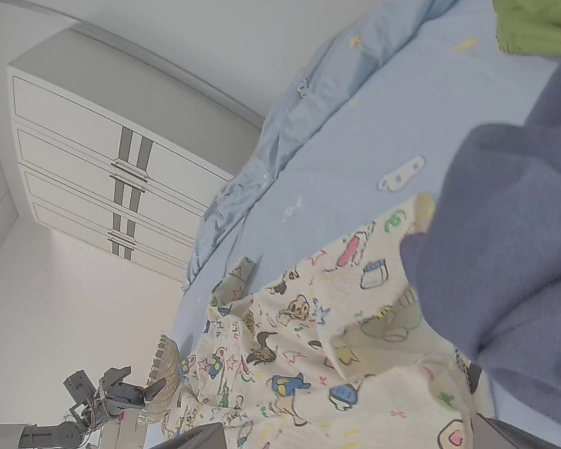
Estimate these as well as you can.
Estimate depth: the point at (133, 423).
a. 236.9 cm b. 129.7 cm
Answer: a
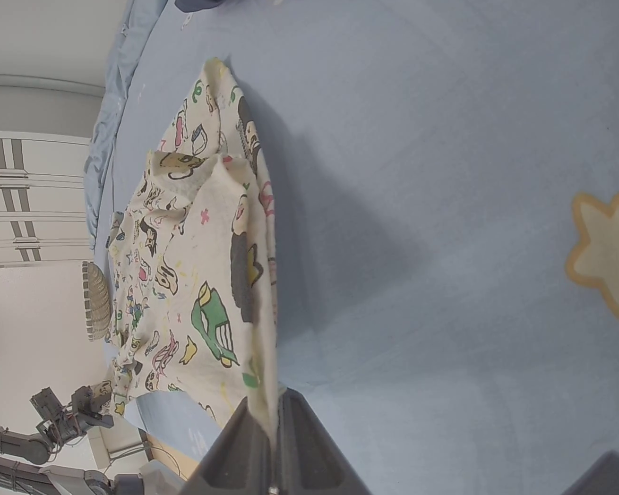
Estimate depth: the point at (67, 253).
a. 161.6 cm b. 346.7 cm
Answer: a
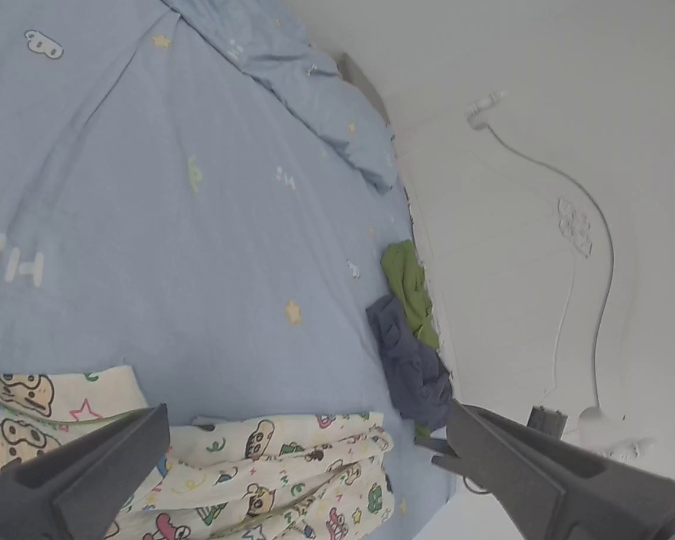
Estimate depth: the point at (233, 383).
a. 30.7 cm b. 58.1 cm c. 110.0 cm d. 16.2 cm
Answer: a
